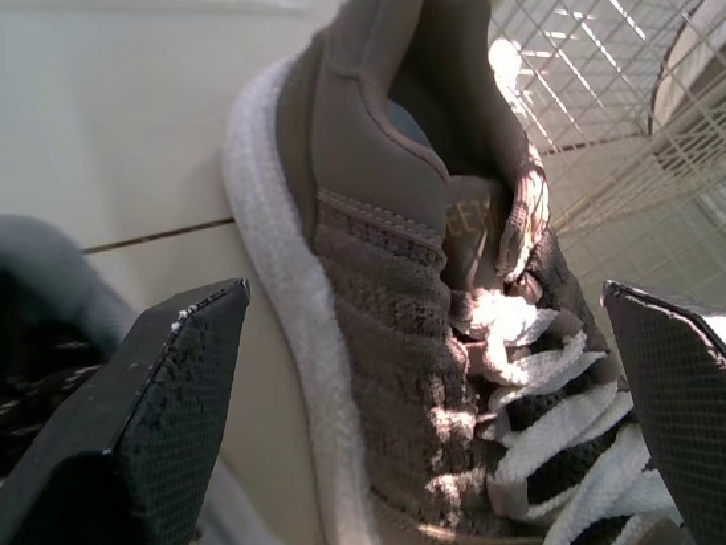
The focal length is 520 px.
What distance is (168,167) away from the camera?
19.7 centimetres

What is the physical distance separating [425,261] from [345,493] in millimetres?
72

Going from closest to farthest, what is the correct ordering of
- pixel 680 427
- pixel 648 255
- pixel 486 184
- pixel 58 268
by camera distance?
pixel 680 427 < pixel 58 268 < pixel 486 184 < pixel 648 255

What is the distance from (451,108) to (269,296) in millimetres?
86

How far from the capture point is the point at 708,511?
0.228ft

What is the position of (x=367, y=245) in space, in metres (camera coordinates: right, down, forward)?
(0.001, -0.007, 0.137)

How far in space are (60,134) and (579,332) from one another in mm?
187

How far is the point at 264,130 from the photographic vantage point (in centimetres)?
17.9

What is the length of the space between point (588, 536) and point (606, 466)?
0.015 meters

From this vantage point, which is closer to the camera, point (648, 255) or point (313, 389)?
point (313, 389)

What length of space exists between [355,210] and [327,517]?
0.286 ft

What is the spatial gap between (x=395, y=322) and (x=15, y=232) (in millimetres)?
84

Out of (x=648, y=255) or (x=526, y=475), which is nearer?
(x=526, y=475)

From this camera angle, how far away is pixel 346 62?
13.8 cm

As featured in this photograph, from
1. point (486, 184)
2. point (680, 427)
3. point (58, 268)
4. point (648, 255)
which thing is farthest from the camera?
point (648, 255)

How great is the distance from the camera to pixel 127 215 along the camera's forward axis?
0.180 m

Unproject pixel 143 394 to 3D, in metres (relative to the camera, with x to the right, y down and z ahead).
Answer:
(-0.025, 0.014, 0.062)

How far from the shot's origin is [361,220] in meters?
0.138

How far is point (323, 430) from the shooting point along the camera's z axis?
15.3cm

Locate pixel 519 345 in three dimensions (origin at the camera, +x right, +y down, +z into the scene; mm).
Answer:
(42, 19, 139)

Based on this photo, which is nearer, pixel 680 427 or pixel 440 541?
pixel 680 427

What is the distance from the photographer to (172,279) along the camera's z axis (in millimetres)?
173

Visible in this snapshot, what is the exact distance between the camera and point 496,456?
0.128 meters
